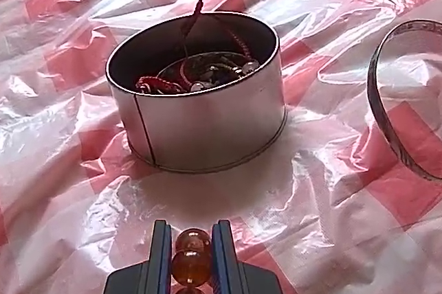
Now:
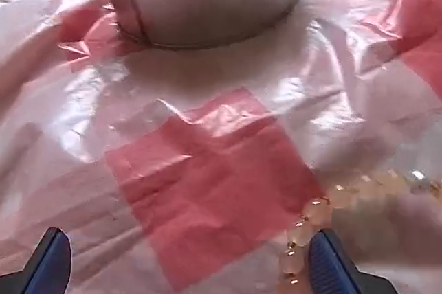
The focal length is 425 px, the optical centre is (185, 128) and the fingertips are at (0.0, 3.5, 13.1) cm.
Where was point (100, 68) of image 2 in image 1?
[117, 188]
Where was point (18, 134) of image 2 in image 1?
[52, 248]
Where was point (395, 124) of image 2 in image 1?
[360, 246]
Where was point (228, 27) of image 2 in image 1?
[226, 154]
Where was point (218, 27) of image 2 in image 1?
[217, 155]
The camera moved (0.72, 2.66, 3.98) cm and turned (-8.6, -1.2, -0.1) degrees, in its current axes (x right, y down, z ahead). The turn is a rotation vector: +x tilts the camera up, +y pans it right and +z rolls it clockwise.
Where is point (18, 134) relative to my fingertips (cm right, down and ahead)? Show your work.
Same point in image 1: (52, 248)
Lens distortion: large, but it has little effect on this depth
Without the rotation = (52, 248) rotated by (8.6, 1.2, 0.1) degrees = (65, 181)
Disparity in x = 65 - 18 = 47 px
Pixels from centre = 65 - 185 = -120 px
Depth = (focal length · move right - pixels from centre · move ahead) / disparity = (425 · 0.72 - (-120) · 3.98) / 47 = (306 - (-477.6)) / 47 = 783.6 / 47 = 16.7 cm
Right of the camera ≈ -6.9 cm
Down from the camera ≈ 0.3 cm
Offset = (right, down, depth) - fingertips = (-6.9, 0.3, 16.7) - (0.0, 3.5, 13.1) = (-6.9, -3.2, 3.6) cm
If I closed now, would that point be between the fingertips? no
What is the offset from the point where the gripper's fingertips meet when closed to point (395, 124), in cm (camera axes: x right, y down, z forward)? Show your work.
Same point in image 1: (360, 246)
Lens distortion: too large to triangulate
Depth by eye ≈ 13.2 cm
Right of the camera ≈ 7.1 cm
Down from the camera ≈ -0.1 cm
Offset = (right, down, depth) - fingertips = (7.1, -0.1, 13.2) - (0.0, 3.5, 13.1) = (7.1, -3.6, 0.1) cm
If I closed now, would that point be between the fingertips? no
